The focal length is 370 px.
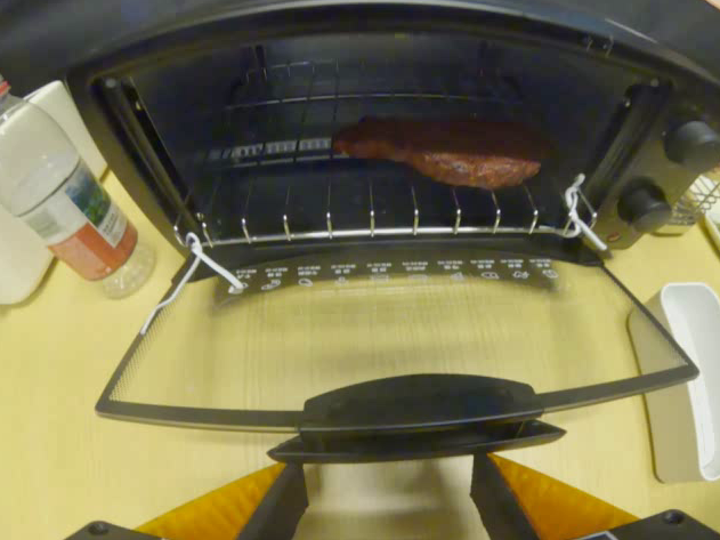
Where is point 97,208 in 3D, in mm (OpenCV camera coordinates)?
(-181, -53, 202)

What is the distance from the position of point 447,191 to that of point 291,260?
0.112 m

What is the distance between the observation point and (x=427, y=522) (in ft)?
0.477

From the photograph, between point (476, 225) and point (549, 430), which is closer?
point (549, 430)

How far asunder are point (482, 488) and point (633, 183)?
0.651 feet

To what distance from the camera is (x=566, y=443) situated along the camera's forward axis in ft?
0.532

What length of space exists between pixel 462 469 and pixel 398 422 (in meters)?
0.097

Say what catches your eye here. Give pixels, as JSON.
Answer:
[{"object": "clear water bottle", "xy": [51, 187]}, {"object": "black electric oven", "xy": [674, 90]}, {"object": "white rectangular dish", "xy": [706, 383]}, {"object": "wire rack", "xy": [353, 216]}]

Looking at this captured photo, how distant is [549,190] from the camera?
7.76 inches

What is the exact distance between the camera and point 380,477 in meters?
0.162

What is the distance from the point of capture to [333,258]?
0.779 feet

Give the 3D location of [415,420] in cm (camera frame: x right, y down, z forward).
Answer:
(1.7, 5.3, 10.4)

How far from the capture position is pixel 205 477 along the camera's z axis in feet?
0.531

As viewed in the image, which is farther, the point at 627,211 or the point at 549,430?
the point at 627,211

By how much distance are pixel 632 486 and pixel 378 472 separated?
0.533 ft

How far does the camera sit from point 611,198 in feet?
0.574

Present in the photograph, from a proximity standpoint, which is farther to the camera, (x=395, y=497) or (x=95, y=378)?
(x=95, y=378)

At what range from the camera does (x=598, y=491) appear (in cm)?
13.9
